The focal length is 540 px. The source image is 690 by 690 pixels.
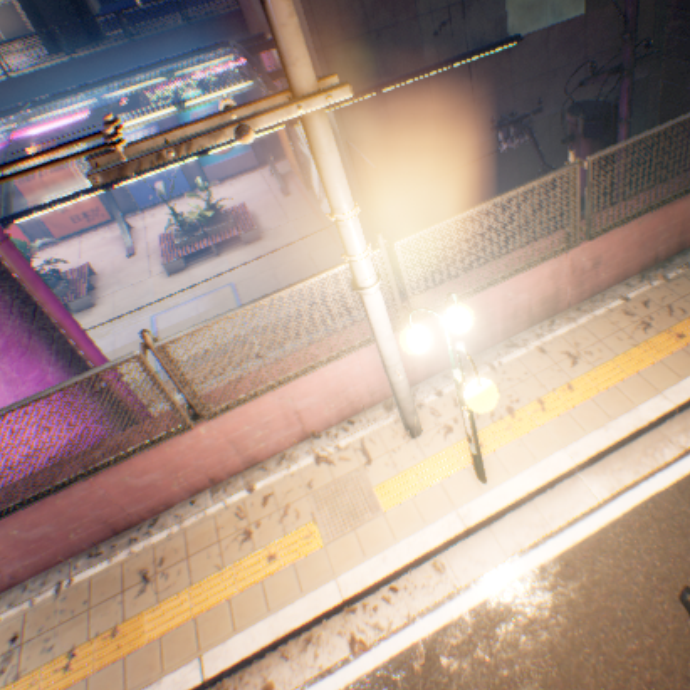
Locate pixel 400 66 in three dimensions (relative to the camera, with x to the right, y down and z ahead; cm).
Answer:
(169, -843, 1531)

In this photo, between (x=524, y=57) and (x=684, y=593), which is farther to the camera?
(x=524, y=57)

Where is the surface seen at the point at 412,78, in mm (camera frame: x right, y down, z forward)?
(1849, -7298, 13836)

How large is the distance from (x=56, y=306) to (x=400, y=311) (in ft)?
14.8

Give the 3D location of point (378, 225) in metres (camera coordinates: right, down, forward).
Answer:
(1.25, -4.24, 18.51)

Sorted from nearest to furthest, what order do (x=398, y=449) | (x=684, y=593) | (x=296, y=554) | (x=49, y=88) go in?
(x=684, y=593) → (x=296, y=554) → (x=398, y=449) → (x=49, y=88)

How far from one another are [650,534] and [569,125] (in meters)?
7.11

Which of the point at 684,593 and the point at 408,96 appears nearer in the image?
the point at 684,593

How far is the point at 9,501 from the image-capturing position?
19.6 feet

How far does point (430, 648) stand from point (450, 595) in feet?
1.60

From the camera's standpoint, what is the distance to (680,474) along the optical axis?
17.9ft

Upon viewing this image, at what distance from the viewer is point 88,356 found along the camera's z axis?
8144 mm

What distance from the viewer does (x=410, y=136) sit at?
55.2 feet

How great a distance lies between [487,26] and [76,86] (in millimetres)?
17734

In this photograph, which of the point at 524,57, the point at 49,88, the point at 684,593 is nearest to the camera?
the point at 684,593

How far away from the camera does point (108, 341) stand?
2059 cm

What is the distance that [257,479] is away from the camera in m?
6.80

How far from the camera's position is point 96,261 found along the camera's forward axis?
25.3m

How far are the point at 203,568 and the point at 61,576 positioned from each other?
1.68 meters

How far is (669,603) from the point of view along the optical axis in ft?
15.6

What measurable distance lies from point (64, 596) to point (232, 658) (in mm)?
2201

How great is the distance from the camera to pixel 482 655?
5.00 m

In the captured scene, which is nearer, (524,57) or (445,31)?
(445,31)
